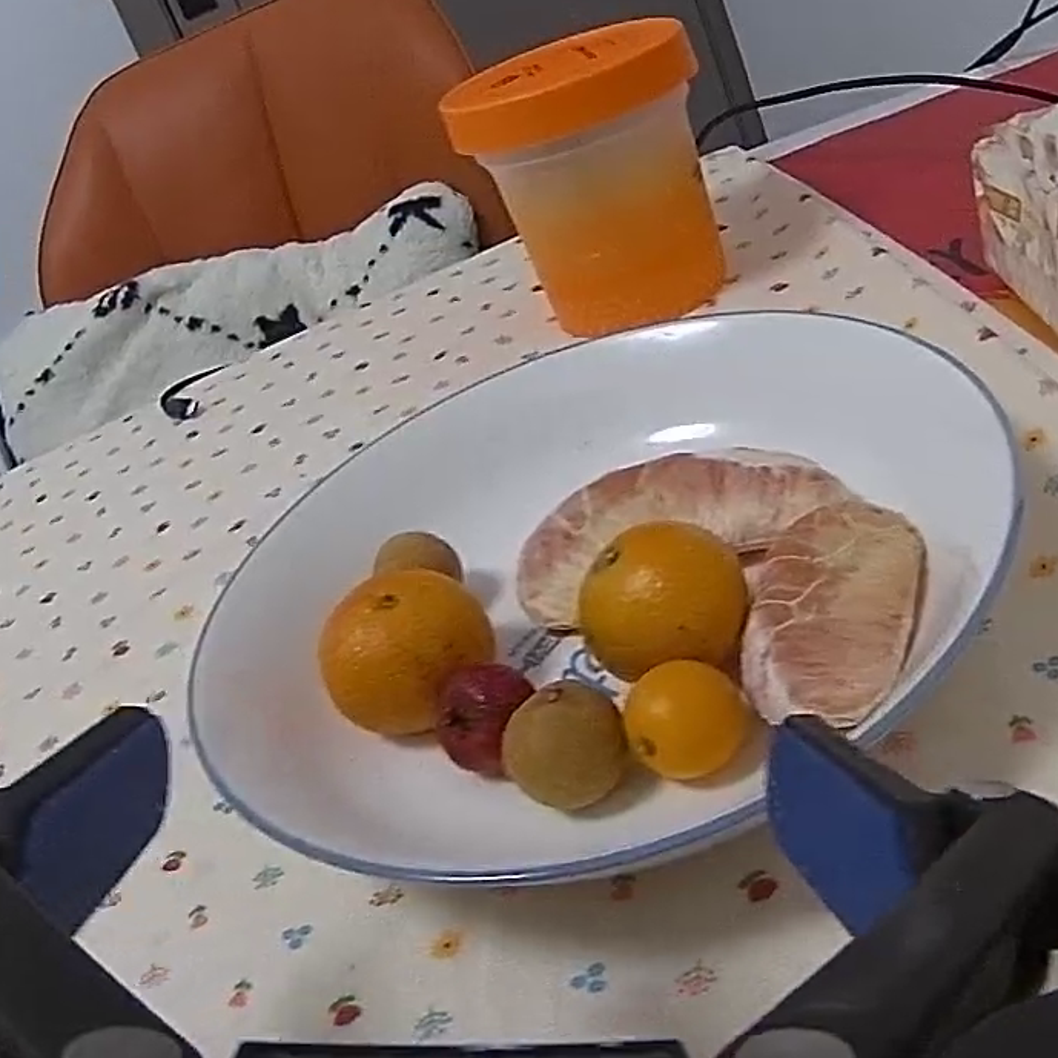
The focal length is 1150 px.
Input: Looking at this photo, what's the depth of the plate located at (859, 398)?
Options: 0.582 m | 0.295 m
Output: 0.295 m
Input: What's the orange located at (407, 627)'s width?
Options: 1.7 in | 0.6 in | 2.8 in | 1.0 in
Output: 1.7 in
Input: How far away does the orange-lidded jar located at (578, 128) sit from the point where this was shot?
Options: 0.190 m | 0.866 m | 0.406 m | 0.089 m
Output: 0.406 m
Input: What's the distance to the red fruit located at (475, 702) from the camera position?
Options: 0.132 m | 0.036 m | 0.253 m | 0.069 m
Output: 0.253 m
